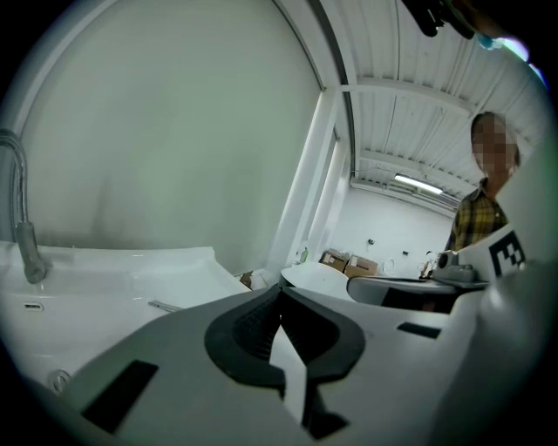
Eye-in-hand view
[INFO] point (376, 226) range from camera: 3.61 meters.
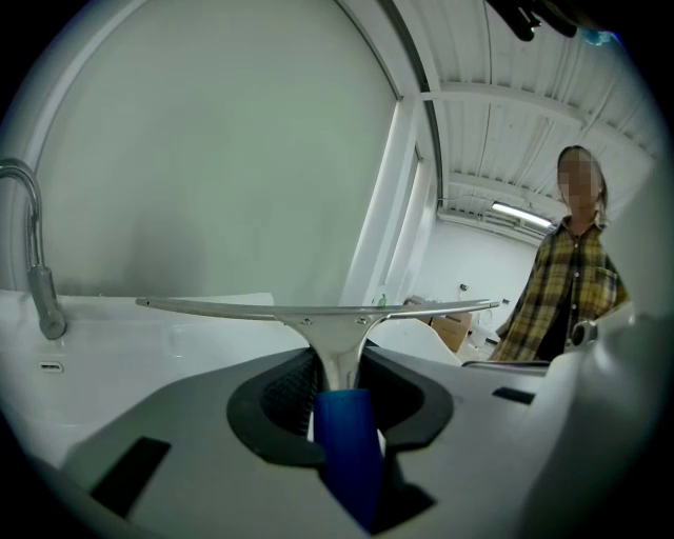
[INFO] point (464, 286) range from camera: 3.39 meters.
